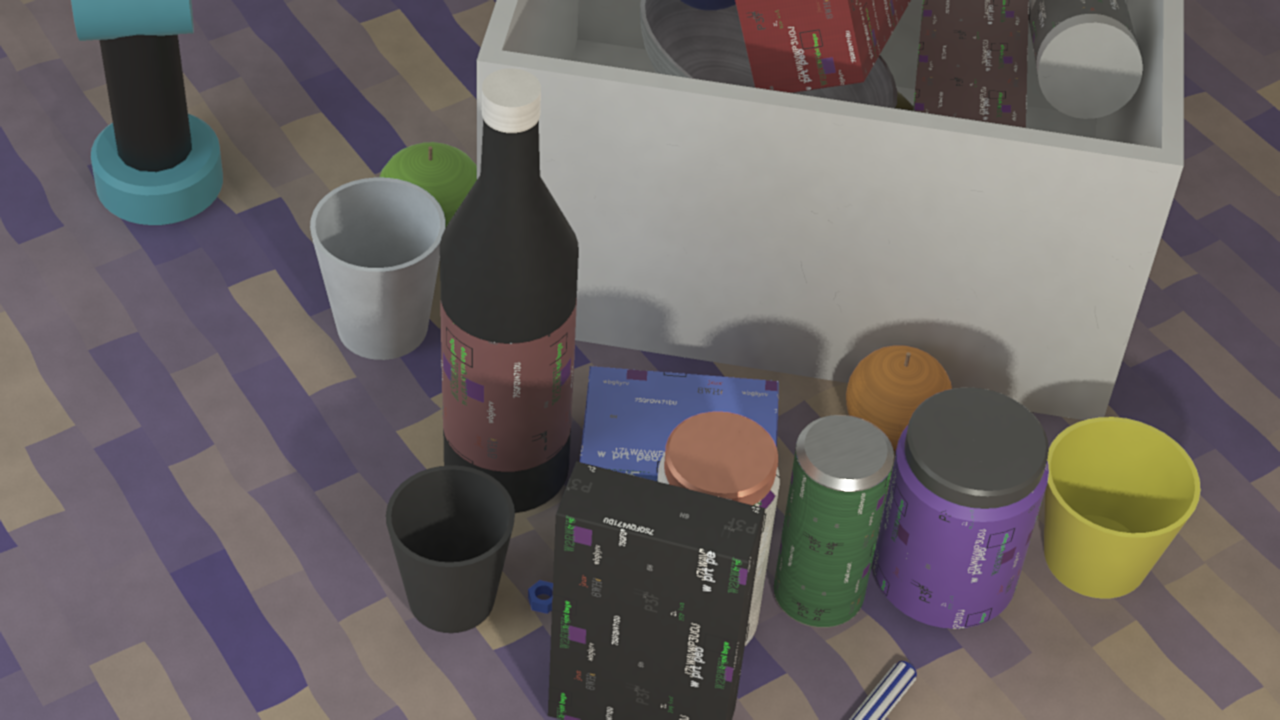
Query: Determine the distance from the bottle at (509,308) to the can at (832,520). Give it in feet. Number only.
Result: 0.7
Query: From where this photo was taken, how far away is the cup at (379,239) (feet)? Number only.
Result: 4.7
Query: How much distance separates the camera from the bottle at (509,308) (feet)? Number only.
Result: 4.0
Query: Tell me the distance from the viewpoint to the can at (832,520). Give it in feet. Number only.
Result: 4.0
Query: From the camera, how far is the surface at (1006,295) (feet)? Number only.
Result: 4.4
Query: How far off is the surface at (1038,118) from whoever took this picture (feet)? Number only.
Result: 5.2
